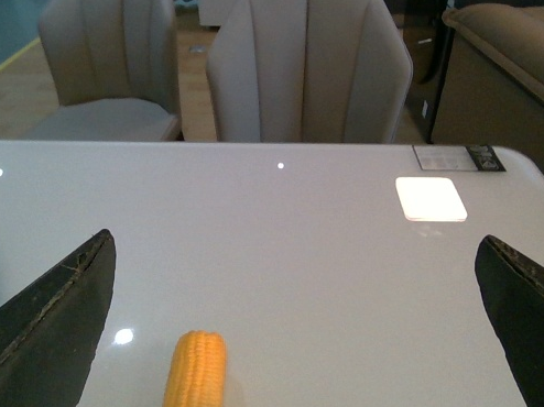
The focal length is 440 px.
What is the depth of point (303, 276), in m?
0.536
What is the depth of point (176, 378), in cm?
35.9
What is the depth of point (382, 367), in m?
0.435
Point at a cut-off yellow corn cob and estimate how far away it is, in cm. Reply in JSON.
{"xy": [196, 370], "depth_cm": 36.3}
